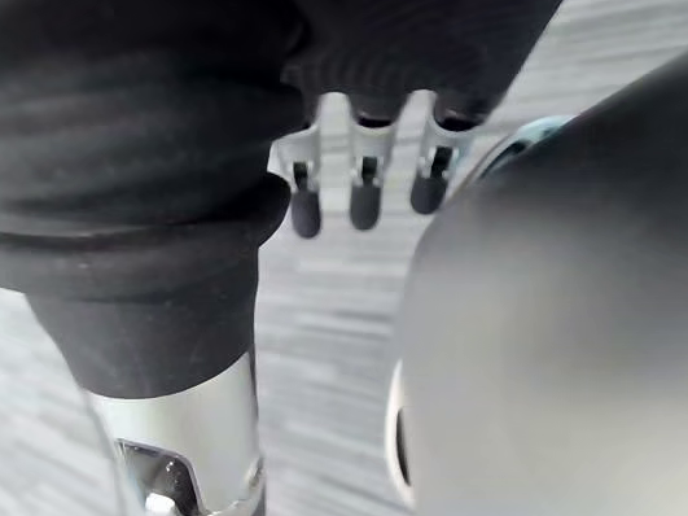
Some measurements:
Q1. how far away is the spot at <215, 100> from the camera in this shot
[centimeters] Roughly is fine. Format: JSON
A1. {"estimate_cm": 5}

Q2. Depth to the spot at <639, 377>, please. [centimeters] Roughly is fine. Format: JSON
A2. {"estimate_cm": 9}

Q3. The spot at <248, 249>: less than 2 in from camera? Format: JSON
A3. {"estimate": false}

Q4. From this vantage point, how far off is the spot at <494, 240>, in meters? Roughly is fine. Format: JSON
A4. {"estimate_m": 0.13}

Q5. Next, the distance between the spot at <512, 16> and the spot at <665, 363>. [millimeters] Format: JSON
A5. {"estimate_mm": 83}

